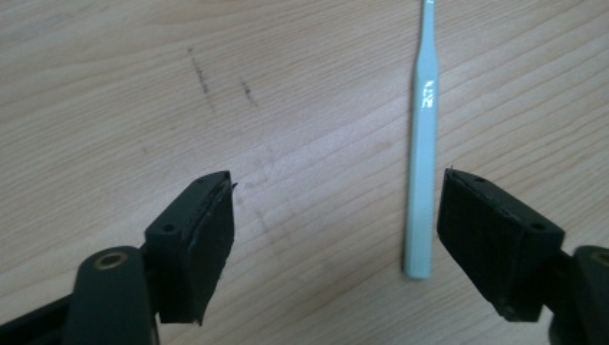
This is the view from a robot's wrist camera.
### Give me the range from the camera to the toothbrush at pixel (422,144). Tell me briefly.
Along the camera's viewing axis, the toothbrush at pixel (422,144) is 6.3 in out.

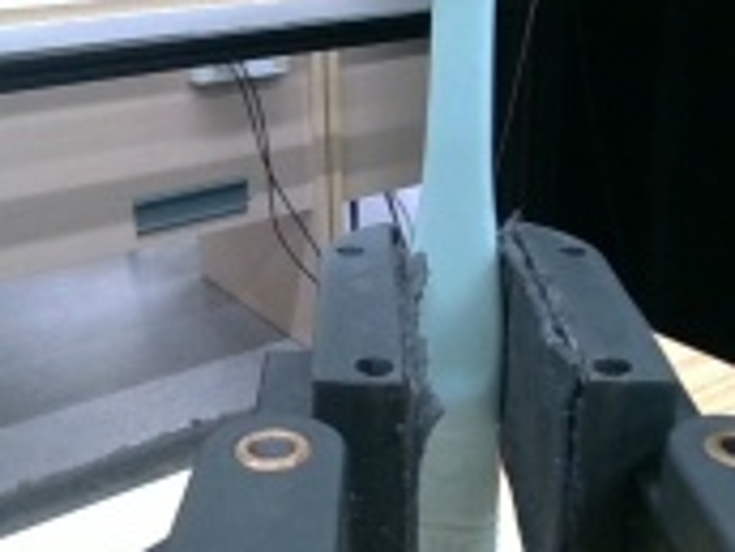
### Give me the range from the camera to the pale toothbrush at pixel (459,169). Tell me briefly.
Along the camera's viewing axis, the pale toothbrush at pixel (459,169) is 3.8 in out.

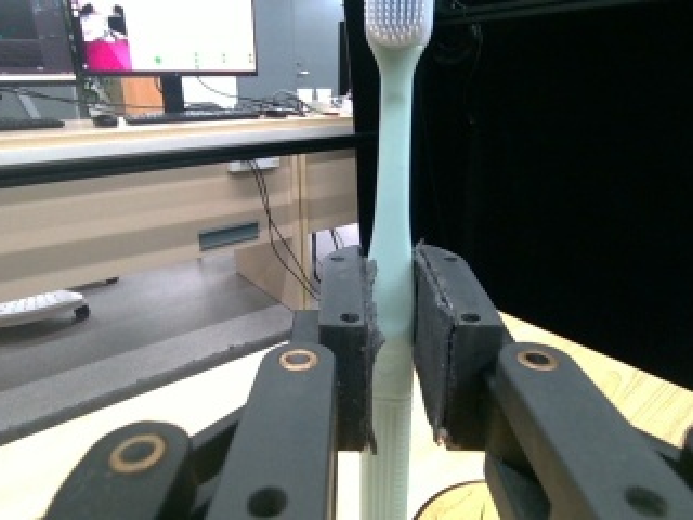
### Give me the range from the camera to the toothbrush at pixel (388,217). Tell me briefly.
Along the camera's viewing axis, the toothbrush at pixel (388,217) is 3.8 in out.

